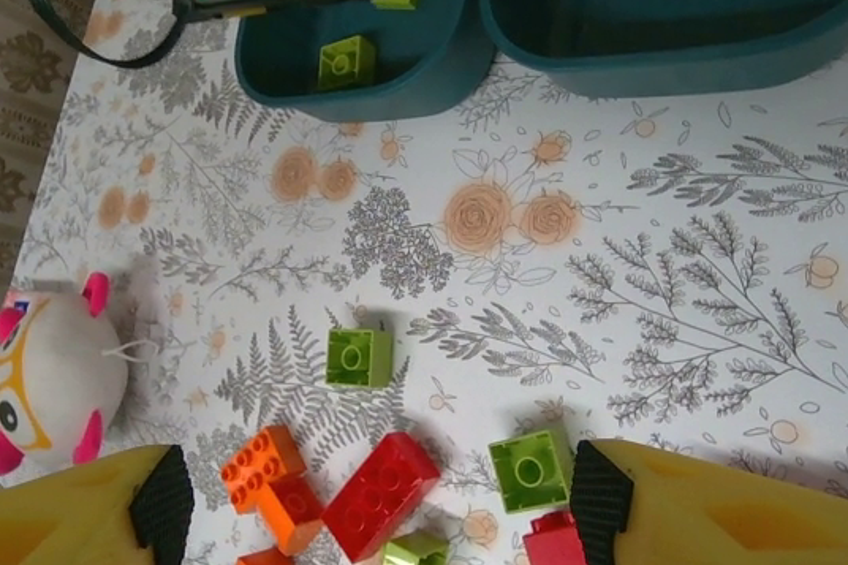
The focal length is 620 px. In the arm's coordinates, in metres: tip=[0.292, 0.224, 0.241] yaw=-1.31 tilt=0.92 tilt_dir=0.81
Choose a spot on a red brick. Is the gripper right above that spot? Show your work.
Red brick: at (382, 492)
Spot straight below the gripper: (667, 440)
Offset right in the image ~ -0.138 m
Offset up in the image ~ -0.024 m
Image right, in the arm's axes = (cos(yaw), sin(yaw)) = (cos(-1.31), sin(-1.31)) = (0.258, -0.966)
Image up, in the arm's axes = (-sin(yaw), cos(yaw)) = (0.966, 0.258)
Move = offset right * image right + offset up * image up = -0.138 * (0.258, -0.966) + (-0.024) * (0.966, 0.258) = (-0.059, 0.127) m
Target = tip + move = (0.292, 0.224) + (-0.059, 0.127) = (0.233, 0.351) m
Length of the move = sqrt((-0.059)**2 + 0.127**2) = 0.140 m
Lined up (within 0.02 m)? 0.140 >= 0.02, so no
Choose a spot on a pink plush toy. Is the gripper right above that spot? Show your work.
Pink plush toy: at (30, 394)
Spot straight below the gripper: (667, 440)
Offset right in the image ~ -0.388 m
Offset up in the image ~ 0.033 m
Image right, in the arm's axes = (cos(yaw), sin(yaw)) = (cos(-1.31), sin(-1.31)) = (0.258, -0.966)
Image up, in the arm's axes = (-sin(yaw), cos(yaw)) = (0.966, 0.258)
Move = offset right * image right + offset up * image up = -0.388 * (0.258, -0.966) + 0.033 * (0.966, 0.258) = (-0.068, 0.383) m
Target = tip + move = (0.292, 0.224) + (-0.068, 0.383) = (0.224, 0.607) m
Length of the move = sqrt((-0.068)**2 + 0.383**2) = 0.389 m
Lined up (within 0.02 m)? 0.389 >= 0.02, so no
